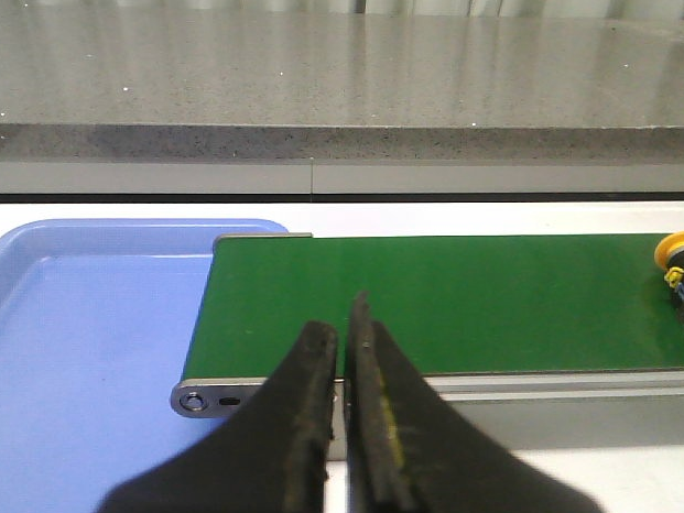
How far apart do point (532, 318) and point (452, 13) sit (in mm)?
902

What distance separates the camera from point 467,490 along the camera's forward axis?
0.062 m

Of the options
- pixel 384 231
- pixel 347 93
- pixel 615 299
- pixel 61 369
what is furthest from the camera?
pixel 347 93

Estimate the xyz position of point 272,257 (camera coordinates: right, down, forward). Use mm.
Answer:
(-54, 0, 418)

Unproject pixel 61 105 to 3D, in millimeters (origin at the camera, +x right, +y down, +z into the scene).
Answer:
(-314, -170, 604)

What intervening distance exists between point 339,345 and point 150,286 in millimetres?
222

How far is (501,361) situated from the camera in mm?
329

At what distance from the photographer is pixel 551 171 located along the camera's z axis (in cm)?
61.8

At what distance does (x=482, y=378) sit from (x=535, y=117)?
0.384m

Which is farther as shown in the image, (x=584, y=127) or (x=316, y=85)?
(x=316, y=85)

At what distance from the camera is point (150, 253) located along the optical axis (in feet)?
1.728

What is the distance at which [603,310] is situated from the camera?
367 mm

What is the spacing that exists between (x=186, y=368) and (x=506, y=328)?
7.91 inches

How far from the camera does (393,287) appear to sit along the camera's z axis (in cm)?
38.8

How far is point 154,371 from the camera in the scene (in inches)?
16.02

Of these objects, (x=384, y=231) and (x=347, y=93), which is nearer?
(x=384, y=231)

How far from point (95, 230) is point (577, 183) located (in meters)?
0.526

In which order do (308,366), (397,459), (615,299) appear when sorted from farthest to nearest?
(615,299)
(308,366)
(397,459)

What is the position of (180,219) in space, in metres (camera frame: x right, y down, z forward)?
(-0.158, -0.036, 0.528)

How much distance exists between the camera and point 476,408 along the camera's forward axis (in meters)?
0.394

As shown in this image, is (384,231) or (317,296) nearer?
(317,296)

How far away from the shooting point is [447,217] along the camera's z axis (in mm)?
602

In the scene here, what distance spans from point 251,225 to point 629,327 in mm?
332
